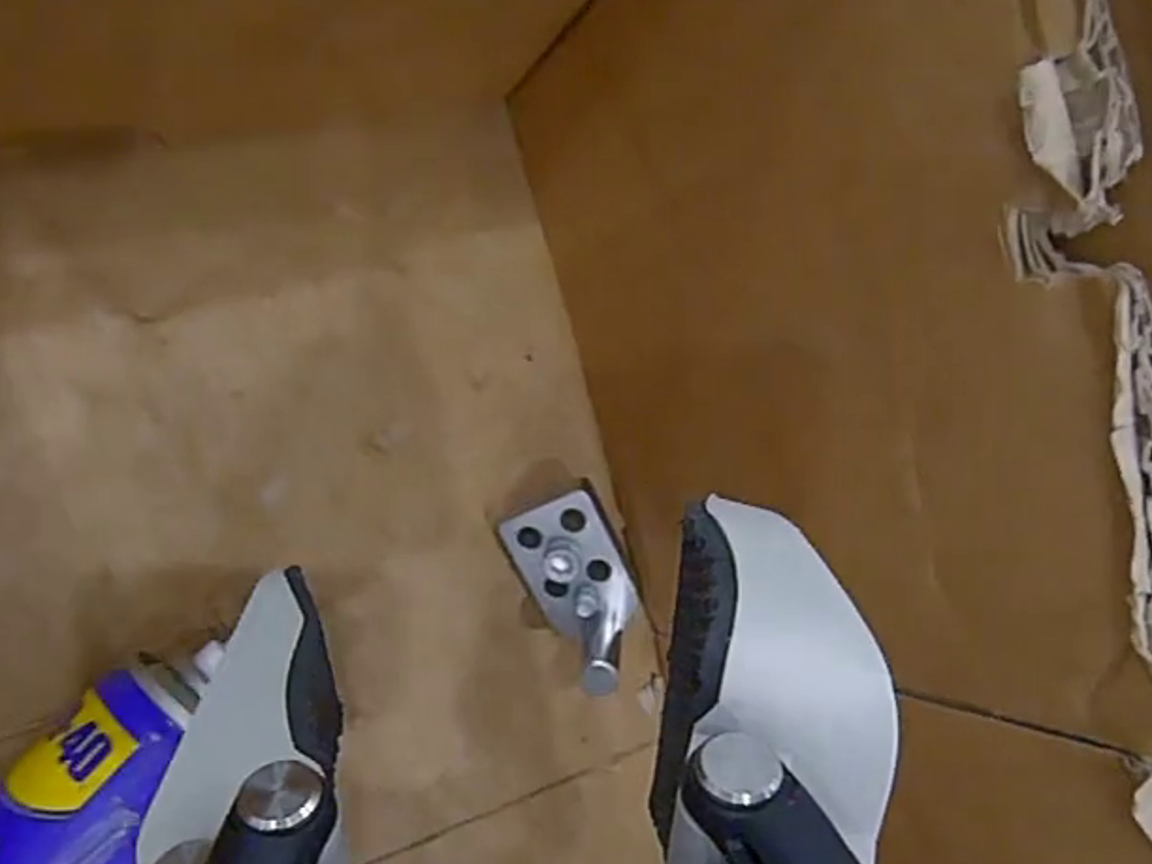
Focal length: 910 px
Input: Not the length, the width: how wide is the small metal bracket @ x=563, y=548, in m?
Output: 0.024 m
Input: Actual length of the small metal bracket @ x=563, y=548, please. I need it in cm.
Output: 4.3 cm
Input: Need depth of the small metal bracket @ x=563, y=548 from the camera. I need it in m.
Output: 0.226 m
